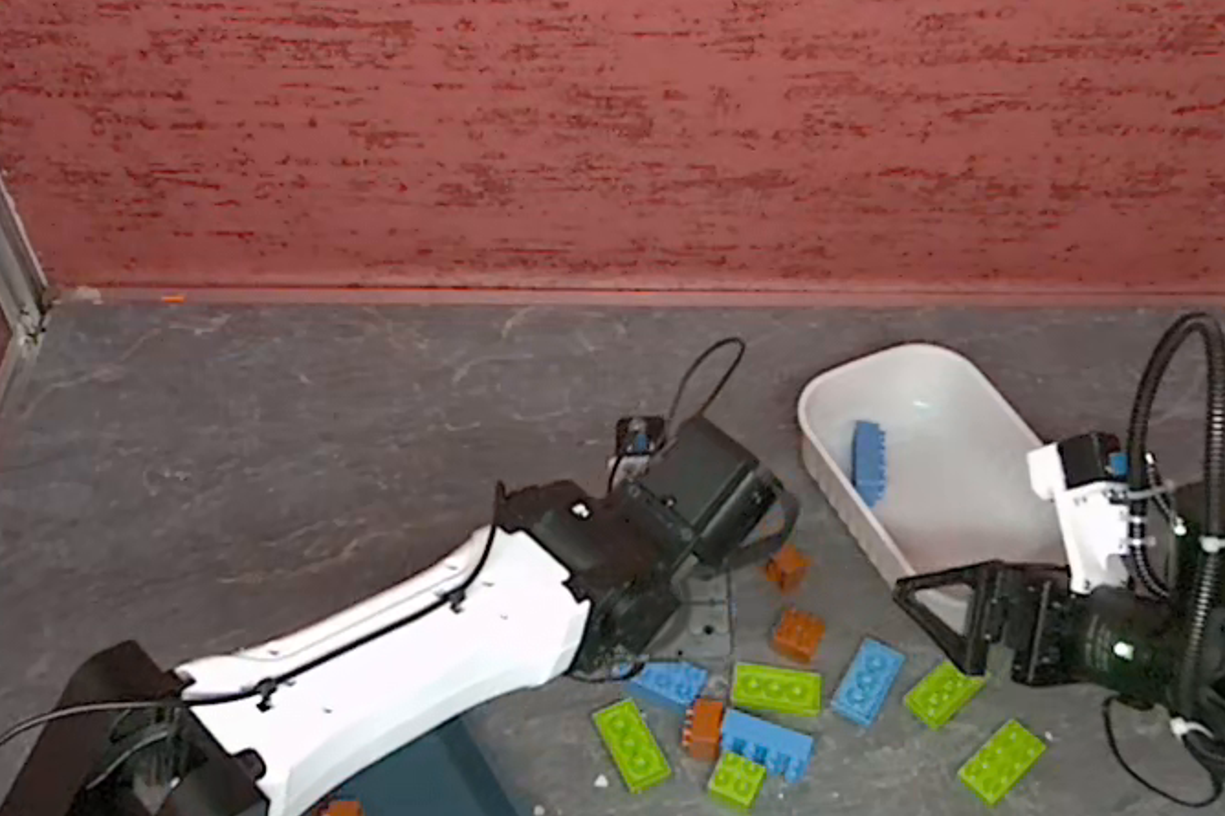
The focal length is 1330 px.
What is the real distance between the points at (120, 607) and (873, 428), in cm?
62.8
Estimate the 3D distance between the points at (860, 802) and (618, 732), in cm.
17.7
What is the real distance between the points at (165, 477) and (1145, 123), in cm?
88.2
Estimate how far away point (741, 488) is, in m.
0.692
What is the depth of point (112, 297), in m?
1.270
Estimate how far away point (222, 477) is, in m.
1.116
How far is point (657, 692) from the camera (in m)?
0.966
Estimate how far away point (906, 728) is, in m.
0.966
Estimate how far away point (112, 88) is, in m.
1.109
